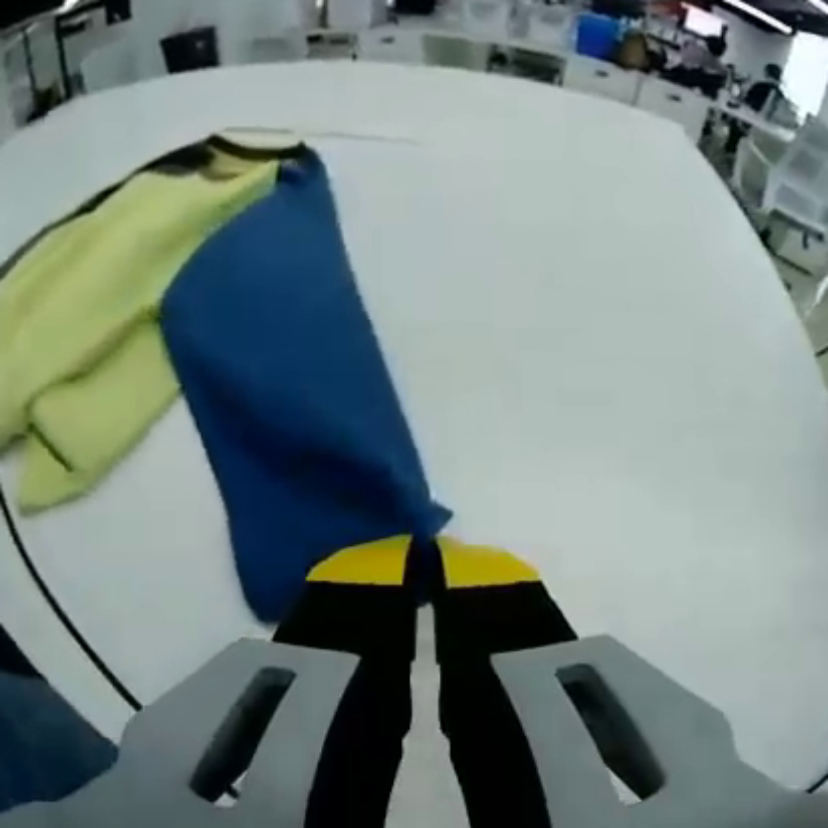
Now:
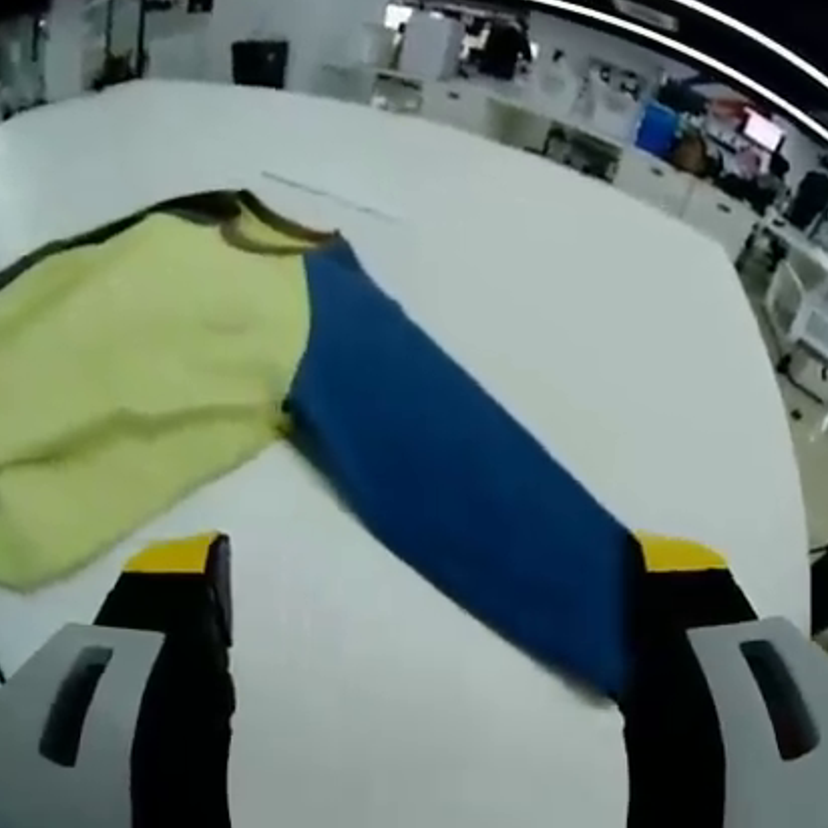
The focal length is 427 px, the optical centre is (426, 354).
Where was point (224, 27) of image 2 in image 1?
[147, 28]
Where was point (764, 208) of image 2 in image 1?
[716, 92]
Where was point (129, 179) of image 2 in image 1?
[100, 166]
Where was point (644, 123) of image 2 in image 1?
[581, 32]
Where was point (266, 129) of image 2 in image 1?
[217, 98]
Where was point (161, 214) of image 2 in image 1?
[144, 174]
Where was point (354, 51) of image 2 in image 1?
[281, 19]
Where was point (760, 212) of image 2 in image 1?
[712, 96]
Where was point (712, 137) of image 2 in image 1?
[653, 36]
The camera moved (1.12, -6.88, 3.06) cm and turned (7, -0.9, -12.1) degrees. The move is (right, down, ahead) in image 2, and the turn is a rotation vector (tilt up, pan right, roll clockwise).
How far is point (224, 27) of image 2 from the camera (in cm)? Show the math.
Same point in image 1: (147, 28)
Lens distortion: too large to triangulate
Depth ~ 225.6 cm
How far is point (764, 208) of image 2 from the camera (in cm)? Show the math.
Same point in image 1: (716, 92)
Lens distortion: too large to triangulate
Depth ~ 166.8 cm
